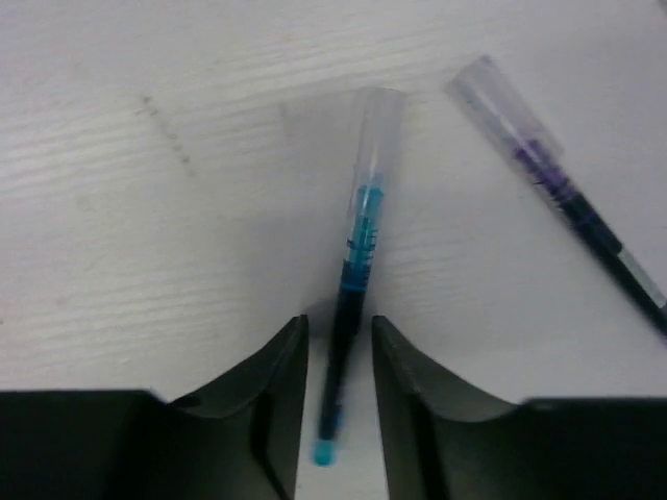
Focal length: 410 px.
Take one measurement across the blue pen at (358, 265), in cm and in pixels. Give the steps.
Actual size ≈ 14.5 cm
Opposite edges: (324, 465), (388, 90)
Size in pixels = √((388 − 324)² + (465 − 90)²) = 380 px
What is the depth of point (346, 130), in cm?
13.2
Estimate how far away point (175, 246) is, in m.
0.139
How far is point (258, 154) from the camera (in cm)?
13.2
